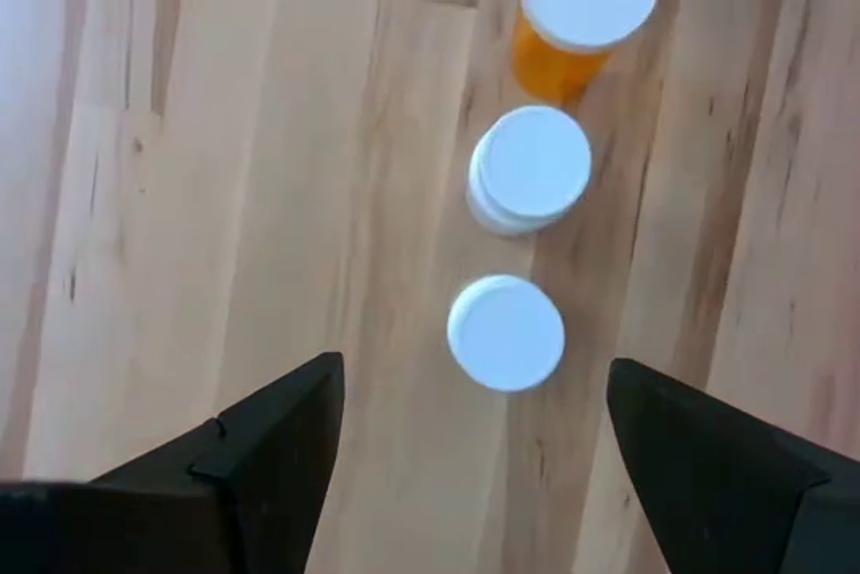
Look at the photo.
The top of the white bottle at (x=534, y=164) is 0.071 meters above the table.
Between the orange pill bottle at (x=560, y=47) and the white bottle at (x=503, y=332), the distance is 0.096 meters.
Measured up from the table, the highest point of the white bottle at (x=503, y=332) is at 0.071 meters.
